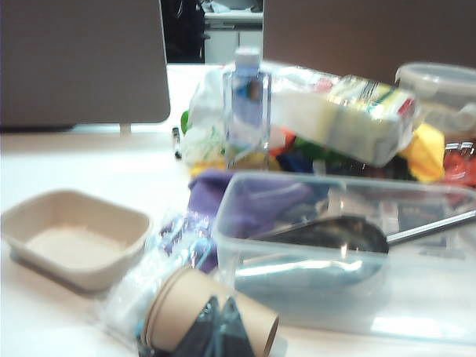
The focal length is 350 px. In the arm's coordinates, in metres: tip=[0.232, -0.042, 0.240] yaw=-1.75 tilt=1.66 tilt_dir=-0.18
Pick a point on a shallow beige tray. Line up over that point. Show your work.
Shallow beige tray: at (74, 234)
Where the gripper would land: below the image
Error right in the image ≈ -0.227 m
Error up in the image ≈ 0.322 m
Image right, in the arm's axes = (cos(yaw), sin(yaw)) = (cos(-1.75), sin(-1.75)) = (-0.178, -0.984)
Image up, in the arm's axes = (-sin(yaw), cos(yaw)) = (0.984, -0.178)
Move = error right × image right + error up × image up = -0.227 × (-0.178, -0.984) + 0.322 × (0.984, -0.178) = (0.357, 0.166) m
Target = tip + move = (0.232, -0.042) + (0.357, 0.166) = (0.589, 0.124) m
Length of the move = √(0.357² + 0.166²) = 0.394 m
Lined up already (within 0.02 m)? 0.394 ≥ 0.02, so no
